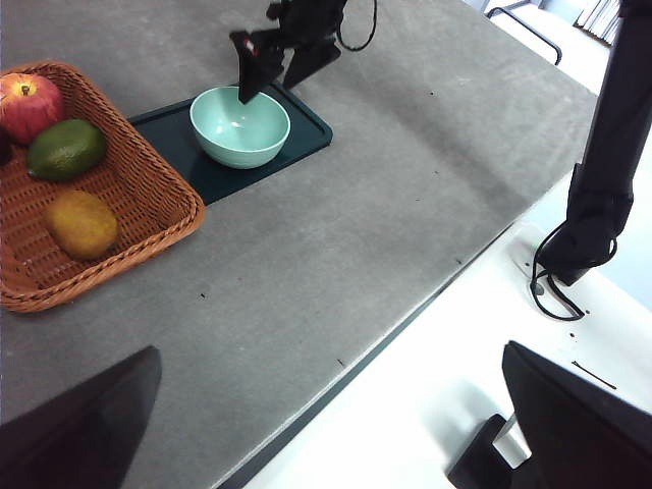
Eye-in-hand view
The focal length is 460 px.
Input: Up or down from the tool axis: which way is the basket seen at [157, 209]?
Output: Down.
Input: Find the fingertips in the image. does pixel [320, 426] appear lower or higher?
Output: Lower.
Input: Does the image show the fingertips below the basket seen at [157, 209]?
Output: Yes.
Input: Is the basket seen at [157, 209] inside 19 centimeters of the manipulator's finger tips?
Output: No.
